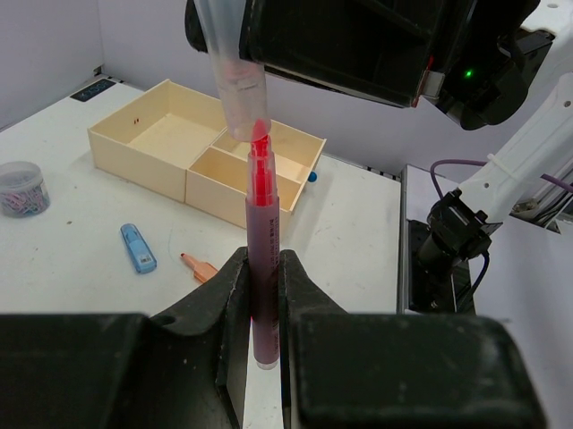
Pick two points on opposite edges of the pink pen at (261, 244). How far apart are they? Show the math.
Physical span ≈ 1.1 cm
Edges: (247, 244), (278, 244)
Span in pixels = 278 - 247 = 31 px
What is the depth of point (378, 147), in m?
0.781
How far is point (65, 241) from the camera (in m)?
0.466
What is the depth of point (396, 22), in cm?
10.9
